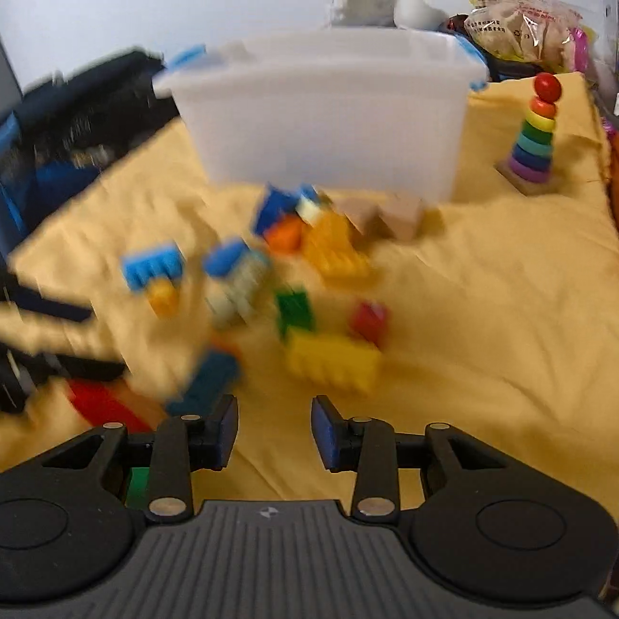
- Would a sleeve tailored to the white plastic bin at <362, 108> be too loose on the yellow brick at <340, 362>?
- yes
- Is a small cleared corner of the counter enough for the white plastic bin at <362, 108> if it's enough for the yellow brick at <340, 362>?
- no
